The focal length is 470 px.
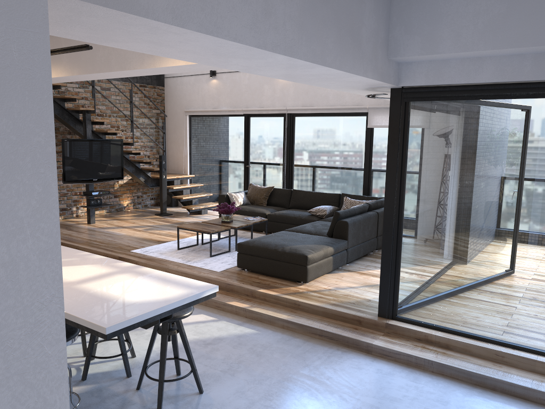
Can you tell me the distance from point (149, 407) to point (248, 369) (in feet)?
2.77

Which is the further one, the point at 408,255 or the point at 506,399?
the point at 408,255

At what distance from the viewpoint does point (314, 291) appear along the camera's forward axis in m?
5.05

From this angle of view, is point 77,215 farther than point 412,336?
Yes

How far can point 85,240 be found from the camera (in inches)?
282

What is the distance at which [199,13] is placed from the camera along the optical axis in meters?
1.95

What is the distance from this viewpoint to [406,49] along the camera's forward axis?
354 centimetres

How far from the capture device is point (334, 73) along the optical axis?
10.3ft

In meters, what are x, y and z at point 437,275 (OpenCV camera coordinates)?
(1.41, 0.54, 4.04)

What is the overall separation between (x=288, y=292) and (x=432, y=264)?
1572 millimetres

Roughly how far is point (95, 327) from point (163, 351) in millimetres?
992

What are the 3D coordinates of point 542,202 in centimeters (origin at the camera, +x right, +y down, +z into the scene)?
(202, -7, 352)

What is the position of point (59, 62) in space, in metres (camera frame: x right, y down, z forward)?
(-2.30, -1.62, 5.11)

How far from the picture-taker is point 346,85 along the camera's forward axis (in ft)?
12.7

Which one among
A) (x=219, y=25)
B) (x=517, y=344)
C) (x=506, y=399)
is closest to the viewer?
(x=219, y=25)

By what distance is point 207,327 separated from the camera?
4.53m

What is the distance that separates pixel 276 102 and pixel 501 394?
666cm

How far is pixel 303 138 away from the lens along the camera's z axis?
28.9ft

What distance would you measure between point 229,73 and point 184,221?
3.12 meters

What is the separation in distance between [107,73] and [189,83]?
5524mm

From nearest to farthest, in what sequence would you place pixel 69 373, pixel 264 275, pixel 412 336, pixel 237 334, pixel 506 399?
pixel 69 373 < pixel 506 399 < pixel 412 336 < pixel 237 334 < pixel 264 275

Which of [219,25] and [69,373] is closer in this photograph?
[219,25]

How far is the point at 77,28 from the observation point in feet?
6.33
